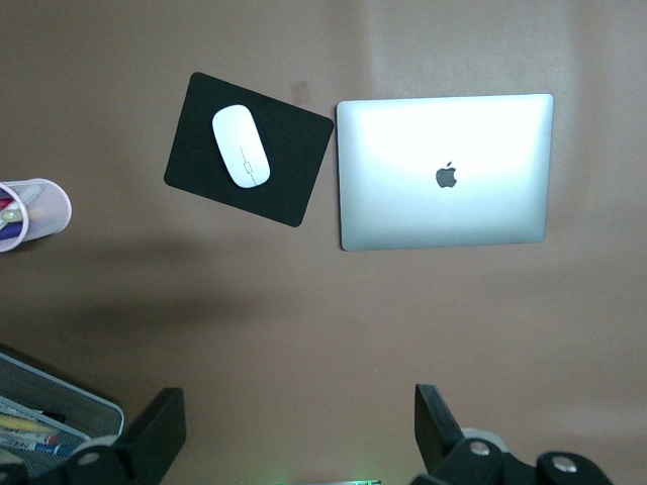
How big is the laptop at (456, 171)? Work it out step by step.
Physical size ≈ 30.1 cm
Edges: (338, 176), (548, 168)
Size in the image = √((548 − 338)² + (176 − 168)²) = 210 px
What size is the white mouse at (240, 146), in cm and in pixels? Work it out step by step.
Physical size ≈ 11.0 cm
Edges: (227, 107), (254, 186)
Size in the image = √((254 − 227)² + (186 − 107)²) = 83 px
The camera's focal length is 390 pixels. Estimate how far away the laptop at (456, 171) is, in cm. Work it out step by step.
Distance = focal length × physical size ÷ size in the image = 390 × 30.1 ÷ 210 = 55.9 cm
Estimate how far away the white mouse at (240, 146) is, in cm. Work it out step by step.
Distance = focal length × physical size ÷ size in the image = 390 × 11.0 ÷ 83 = 51.7 cm
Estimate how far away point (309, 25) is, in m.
0.520
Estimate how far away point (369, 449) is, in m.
0.652
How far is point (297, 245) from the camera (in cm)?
58.0
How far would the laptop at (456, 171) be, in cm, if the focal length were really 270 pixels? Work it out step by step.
Distance = focal length × physical size ÷ size in the image = 270 × 30.1 ÷ 210 = 38.7 cm
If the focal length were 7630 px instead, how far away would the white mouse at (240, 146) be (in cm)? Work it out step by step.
Distance = focal length × physical size ÷ size in the image = 7630 × 11.0 ÷ 83 = 1011.2 cm
